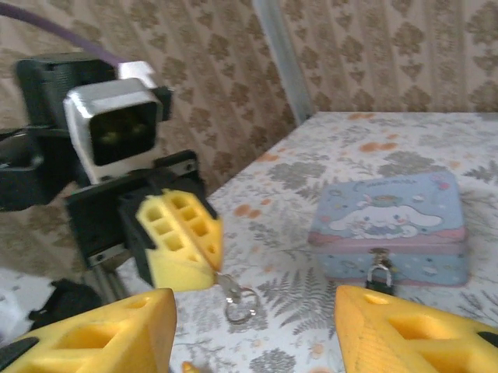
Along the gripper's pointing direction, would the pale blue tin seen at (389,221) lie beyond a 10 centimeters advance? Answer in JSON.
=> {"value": true}
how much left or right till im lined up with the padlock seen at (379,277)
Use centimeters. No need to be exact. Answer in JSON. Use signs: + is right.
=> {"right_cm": 16}
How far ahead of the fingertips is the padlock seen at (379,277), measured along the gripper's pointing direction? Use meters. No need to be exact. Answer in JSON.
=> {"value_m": 0.21}
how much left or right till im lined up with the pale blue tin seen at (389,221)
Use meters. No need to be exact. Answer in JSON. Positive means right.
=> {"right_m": 0.17}
